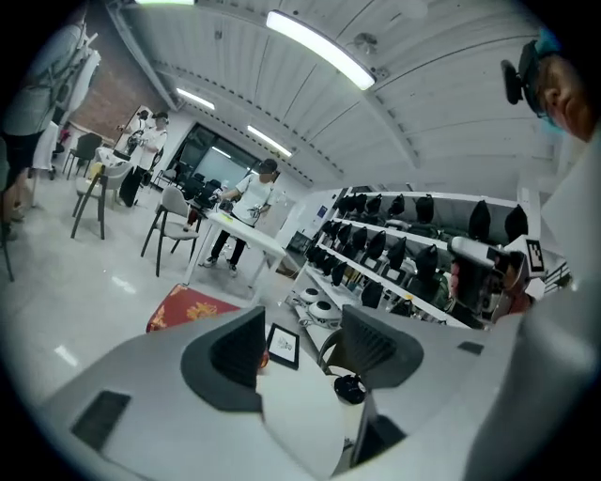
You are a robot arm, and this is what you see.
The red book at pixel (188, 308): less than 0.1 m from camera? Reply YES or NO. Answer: NO
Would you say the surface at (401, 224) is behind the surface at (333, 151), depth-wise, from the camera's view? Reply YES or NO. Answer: NO
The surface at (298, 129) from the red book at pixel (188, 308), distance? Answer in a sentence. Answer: That's roughly 3.35 m.
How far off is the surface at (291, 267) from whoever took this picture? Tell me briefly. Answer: Maybe 3.32 m.
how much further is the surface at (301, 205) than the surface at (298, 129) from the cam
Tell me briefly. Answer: Close to 2.38 m.
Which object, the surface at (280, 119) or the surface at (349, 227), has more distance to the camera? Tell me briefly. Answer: Probably the surface at (280, 119).
